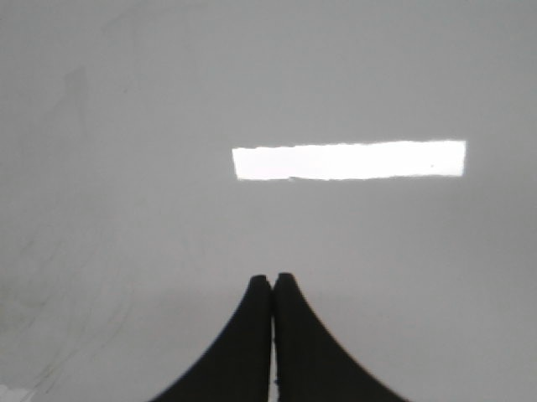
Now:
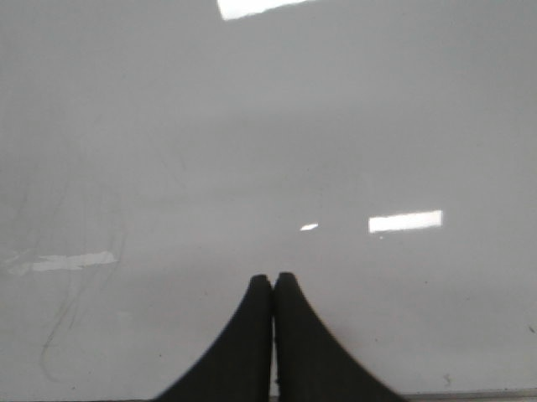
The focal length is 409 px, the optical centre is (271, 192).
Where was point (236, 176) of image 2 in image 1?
[246, 269]
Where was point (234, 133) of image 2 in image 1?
[252, 232]
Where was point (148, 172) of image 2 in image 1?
[170, 252]
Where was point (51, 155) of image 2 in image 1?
[90, 224]
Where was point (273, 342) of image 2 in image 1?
on the gripper
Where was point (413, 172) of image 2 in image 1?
[402, 293]
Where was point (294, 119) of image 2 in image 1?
[305, 230]
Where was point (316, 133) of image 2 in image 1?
[322, 245]
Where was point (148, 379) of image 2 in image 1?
out of view
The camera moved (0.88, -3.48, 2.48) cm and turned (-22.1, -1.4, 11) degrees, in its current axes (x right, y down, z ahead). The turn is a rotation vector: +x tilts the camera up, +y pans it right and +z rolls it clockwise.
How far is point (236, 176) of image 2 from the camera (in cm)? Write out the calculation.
Match in image 1: (246, 269)
Lens distortion: small
Without the rotation = (246, 269) rotated by (22.1, 1.4, -11) degrees = (256, 113)
Parallax in y = 113 − 176 = -63 px
Pixels from centre = 113 − 192 = -79 px
Depth = (focal length × move down − pixels from centre × move ahead) / parallax = (409 × (-3.48) − (-79) × 2.48) / (-63) = (-1423.32 − (-195.92)) / (-63) = -1227.4 / (-63) = 19.5 cm
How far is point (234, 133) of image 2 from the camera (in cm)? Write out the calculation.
Match in image 1: (252, 232)
Lens distortion: small
Without the rotation = (252, 232) rotated by (22.1, 1.4, -11) degrees = (254, 74)
Parallax in y = 74 − 133 = -59 px
Pixels from centre = 74 − 192 = -118 px
Depth = (focal length × move down − pixels from centre × move ahead) / parallax = (409 × (-3.48) − (-118) × 2.48) / (-59) = (-1423.32 − (-292.64)) / (-59) = -1130.68 / (-59) = 19.2 cm
